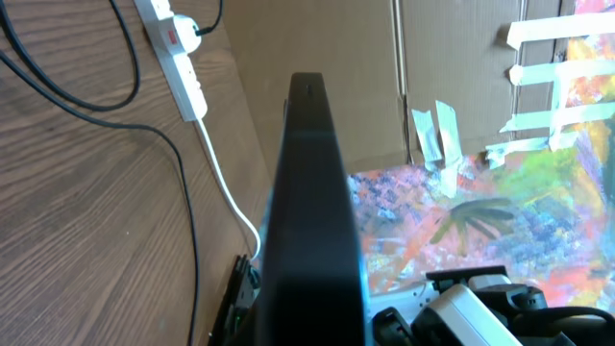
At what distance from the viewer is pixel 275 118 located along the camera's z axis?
3.012 ft

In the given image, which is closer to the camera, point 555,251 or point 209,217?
point 209,217

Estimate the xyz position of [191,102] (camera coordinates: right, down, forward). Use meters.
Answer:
(-0.183, -0.112, 0.490)

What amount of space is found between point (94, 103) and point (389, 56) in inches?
28.17

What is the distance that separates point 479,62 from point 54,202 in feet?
3.103

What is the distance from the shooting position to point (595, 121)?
91.1 centimetres

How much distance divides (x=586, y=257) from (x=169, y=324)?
1.421 m

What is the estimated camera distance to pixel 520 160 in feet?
3.208

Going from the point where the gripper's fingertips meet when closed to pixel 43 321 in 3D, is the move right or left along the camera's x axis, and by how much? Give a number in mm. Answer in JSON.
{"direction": "left", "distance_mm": 199}

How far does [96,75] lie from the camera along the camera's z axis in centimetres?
32.9

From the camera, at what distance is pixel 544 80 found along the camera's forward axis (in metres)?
0.858

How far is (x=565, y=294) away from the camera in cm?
121.5

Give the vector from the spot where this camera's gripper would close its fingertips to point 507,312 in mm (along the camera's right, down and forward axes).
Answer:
(167, 83, 163)

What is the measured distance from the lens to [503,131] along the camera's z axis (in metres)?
0.928

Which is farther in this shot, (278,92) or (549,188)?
(549,188)

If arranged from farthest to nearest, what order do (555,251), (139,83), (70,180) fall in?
1. (555,251)
2. (139,83)
3. (70,180)

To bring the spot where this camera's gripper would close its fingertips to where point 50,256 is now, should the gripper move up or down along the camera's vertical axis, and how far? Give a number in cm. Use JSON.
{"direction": "down", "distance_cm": 3.2}

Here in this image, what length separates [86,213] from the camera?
28.8 centimetres

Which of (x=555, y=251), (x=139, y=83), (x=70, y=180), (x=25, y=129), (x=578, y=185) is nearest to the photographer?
(x=25, y=129)

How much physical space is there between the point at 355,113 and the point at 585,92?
65.2 centimetres

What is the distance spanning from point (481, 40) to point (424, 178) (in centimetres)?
42.1

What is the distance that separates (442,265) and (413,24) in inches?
33.83

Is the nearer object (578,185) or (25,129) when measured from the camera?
(25,129)

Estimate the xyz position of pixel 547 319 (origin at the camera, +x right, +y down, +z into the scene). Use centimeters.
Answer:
(16.1, 9.9, 20.9)

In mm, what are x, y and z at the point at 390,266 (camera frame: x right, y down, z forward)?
(312, 353, 1181)

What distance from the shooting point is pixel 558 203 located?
104.7cm

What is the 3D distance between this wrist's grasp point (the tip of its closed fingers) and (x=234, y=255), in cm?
55.4
